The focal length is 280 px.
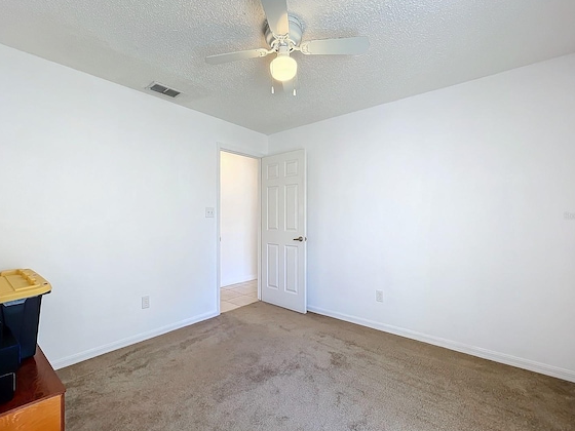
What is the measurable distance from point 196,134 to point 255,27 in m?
1.65

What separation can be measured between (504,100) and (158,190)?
3.23 metres

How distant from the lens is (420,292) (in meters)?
2.81

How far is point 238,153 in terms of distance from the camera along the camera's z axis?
3719 mm

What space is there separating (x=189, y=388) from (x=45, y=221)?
1.68 m

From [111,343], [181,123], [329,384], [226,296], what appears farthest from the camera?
[226,296]

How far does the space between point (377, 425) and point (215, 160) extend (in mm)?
2896

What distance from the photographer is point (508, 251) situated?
2386 millimetres

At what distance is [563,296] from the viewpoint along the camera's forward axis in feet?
7.21

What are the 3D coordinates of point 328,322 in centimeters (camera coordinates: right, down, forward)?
(46, 124, 324)

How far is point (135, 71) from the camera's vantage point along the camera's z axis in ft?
7.43

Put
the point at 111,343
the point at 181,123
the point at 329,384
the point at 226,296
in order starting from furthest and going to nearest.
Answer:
the point at 226,296, the point at 181,123, the point at 111,343, the point at 329,384

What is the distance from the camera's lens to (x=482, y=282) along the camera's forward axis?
8.19 ft

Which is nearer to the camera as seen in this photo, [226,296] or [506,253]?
[506,253]

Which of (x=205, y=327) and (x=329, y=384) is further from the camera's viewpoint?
(x=205, y=327)

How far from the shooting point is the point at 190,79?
241 cm

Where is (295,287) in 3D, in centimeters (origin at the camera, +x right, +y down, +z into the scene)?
(9, 94, 364)

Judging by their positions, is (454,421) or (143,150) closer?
(454,421)

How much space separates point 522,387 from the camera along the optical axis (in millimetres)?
2066

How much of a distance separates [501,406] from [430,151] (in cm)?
205

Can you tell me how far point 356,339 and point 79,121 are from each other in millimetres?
3212

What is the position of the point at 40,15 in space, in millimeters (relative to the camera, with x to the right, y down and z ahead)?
(-1502, -1212, 1620)

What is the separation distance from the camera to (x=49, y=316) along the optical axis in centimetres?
209
